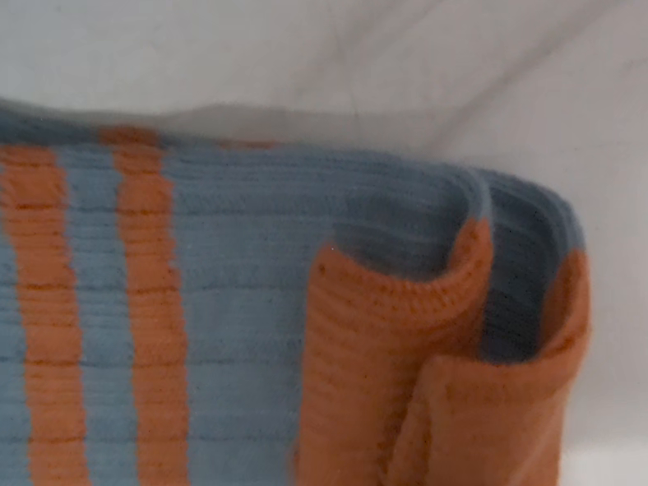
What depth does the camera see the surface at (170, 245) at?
Roughly 10.0 cm.
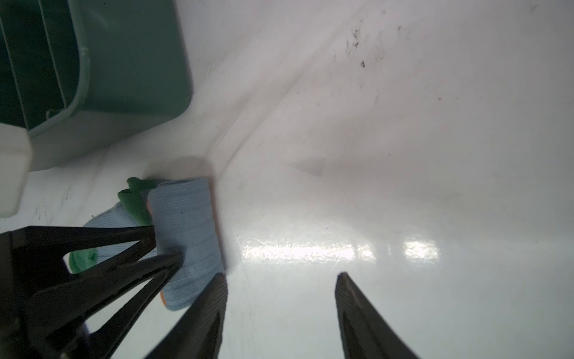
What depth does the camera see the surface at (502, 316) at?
Roughly 12.0 cm.
